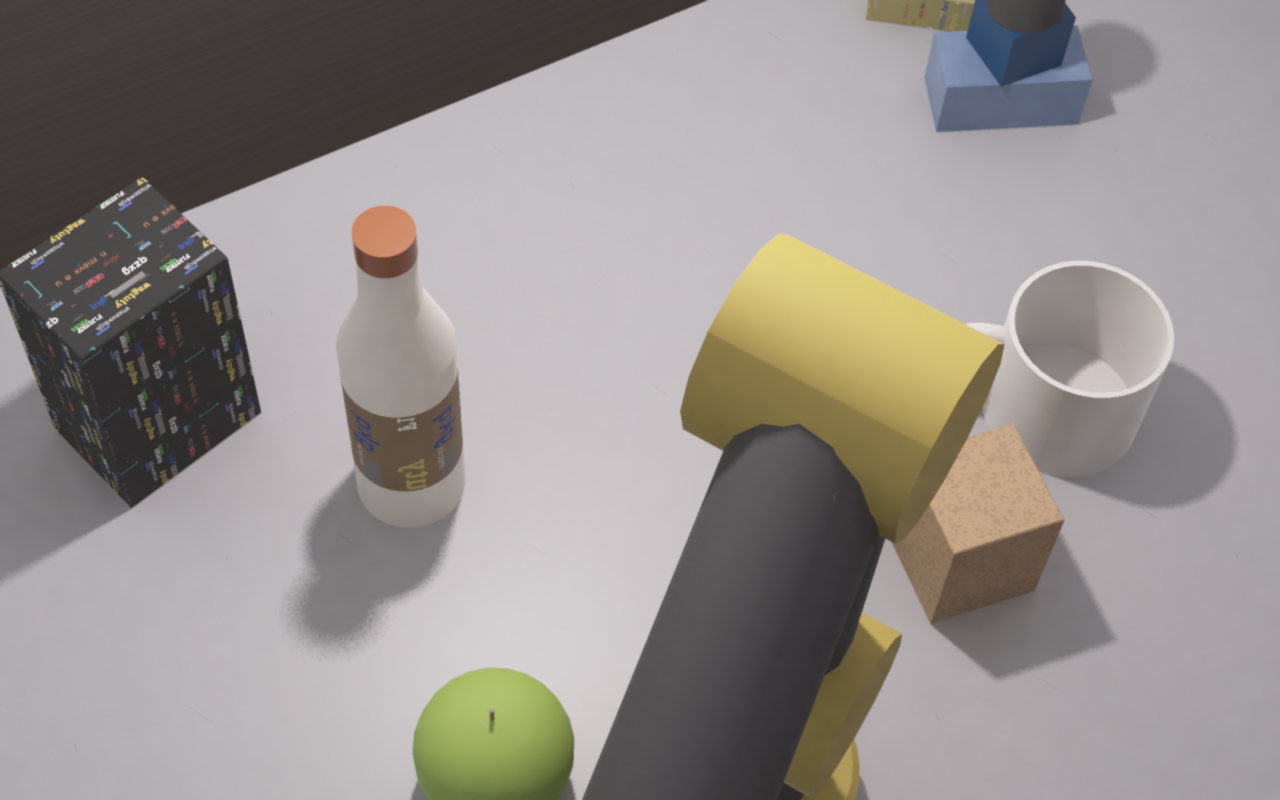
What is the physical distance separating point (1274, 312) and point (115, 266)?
2.201ft

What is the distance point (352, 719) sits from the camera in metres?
1.100

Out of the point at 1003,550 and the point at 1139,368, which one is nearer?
the point at 1003,550

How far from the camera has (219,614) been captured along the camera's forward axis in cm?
112.9

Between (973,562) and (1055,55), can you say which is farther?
(1055,55)

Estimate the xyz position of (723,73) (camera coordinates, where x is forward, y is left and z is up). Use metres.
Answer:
(1.344, -0.053, 0.207)

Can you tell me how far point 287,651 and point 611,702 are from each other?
0.570 ft

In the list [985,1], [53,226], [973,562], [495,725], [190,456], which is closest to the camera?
[495,725]

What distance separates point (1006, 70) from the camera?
4.189 feet

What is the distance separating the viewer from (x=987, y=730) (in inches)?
43.69

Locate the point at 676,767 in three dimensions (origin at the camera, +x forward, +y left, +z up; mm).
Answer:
(732, -13, -127)

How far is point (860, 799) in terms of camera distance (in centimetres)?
108.7

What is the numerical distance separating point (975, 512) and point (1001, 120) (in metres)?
0.334

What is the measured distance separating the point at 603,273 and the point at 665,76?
15.9 centimetres

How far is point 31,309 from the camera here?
3.445ft

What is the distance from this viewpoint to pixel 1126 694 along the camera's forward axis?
112.4 cm

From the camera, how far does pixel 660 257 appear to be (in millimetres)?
1266

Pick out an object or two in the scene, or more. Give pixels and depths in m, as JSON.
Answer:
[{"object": "block", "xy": [1008, 105], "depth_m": 1.309}, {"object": "mug", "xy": [1083, 351], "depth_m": 1.235}]
